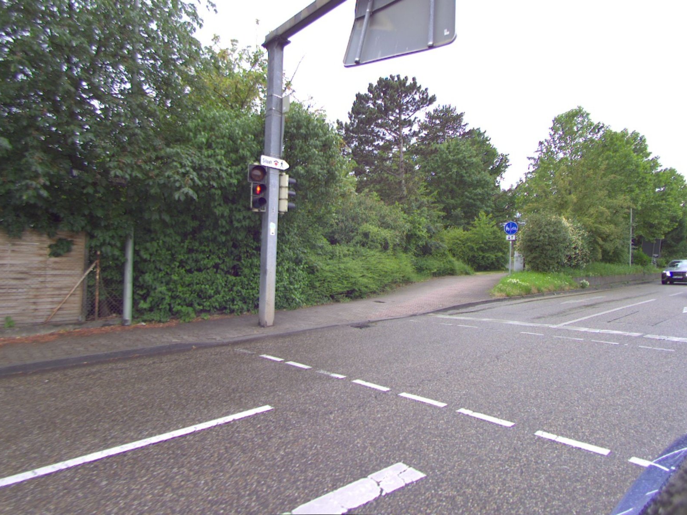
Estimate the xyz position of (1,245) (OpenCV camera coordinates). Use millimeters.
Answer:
(-6054, -205, 7238)

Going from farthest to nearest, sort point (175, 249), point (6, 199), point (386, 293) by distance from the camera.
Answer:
point (386, 293), point (175, 249), point (6, 199)

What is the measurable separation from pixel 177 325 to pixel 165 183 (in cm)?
287

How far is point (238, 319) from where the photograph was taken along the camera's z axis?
9592mm

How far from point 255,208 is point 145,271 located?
2.74 meters

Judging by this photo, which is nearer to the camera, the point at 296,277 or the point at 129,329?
the point at 129,329

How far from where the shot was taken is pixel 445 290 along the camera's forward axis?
17859 millimetres

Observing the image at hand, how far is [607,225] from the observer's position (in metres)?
23.9

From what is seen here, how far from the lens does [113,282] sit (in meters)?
8.76

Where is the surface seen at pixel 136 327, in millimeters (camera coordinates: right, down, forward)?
(-4093, 1327, 8242)

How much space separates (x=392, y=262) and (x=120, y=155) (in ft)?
42.8

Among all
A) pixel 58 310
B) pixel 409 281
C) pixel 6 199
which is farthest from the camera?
pixel 409 281

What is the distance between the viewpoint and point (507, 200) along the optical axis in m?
65.3

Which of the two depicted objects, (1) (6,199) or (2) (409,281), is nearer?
(1) (6,199)

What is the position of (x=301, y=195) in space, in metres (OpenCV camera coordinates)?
(-1.06, -1.49, 10.51)

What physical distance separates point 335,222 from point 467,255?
861 inches

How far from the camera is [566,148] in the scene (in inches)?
1209

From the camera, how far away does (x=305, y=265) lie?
481 inches

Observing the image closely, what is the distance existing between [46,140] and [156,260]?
290 centimetres

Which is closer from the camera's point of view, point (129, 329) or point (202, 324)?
point (129, 329)

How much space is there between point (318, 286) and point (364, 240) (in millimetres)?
5424

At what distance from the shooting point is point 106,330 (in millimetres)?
7822

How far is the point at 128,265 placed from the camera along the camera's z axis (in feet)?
32.5
